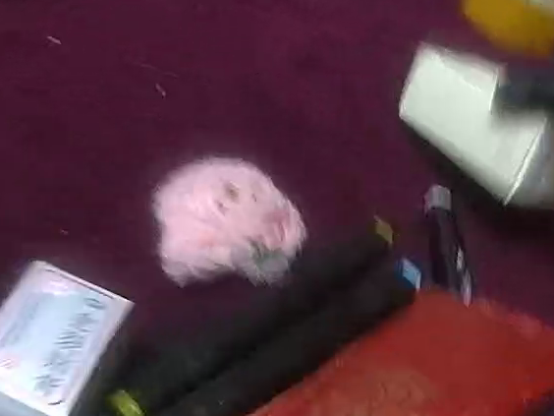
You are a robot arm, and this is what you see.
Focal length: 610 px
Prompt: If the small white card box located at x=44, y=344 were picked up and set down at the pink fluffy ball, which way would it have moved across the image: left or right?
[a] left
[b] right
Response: b

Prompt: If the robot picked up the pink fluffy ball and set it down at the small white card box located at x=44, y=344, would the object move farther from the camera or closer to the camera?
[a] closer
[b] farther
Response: a

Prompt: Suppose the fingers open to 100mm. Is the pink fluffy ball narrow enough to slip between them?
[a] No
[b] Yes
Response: b

